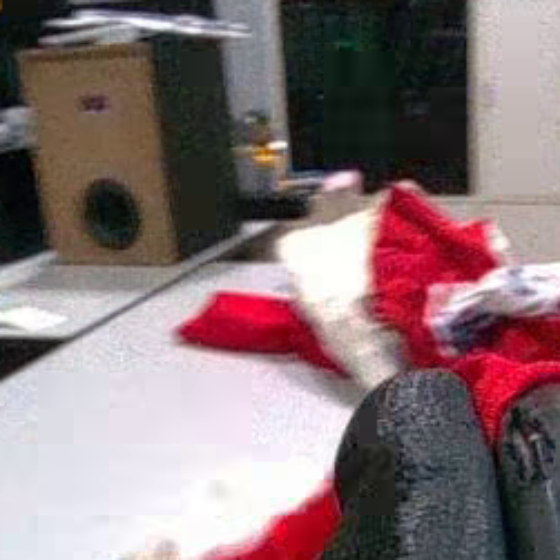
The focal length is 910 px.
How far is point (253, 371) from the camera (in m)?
0.95
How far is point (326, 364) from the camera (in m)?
0.94
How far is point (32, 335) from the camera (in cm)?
107.8
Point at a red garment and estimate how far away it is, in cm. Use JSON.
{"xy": [239, 320], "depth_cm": 100.9}
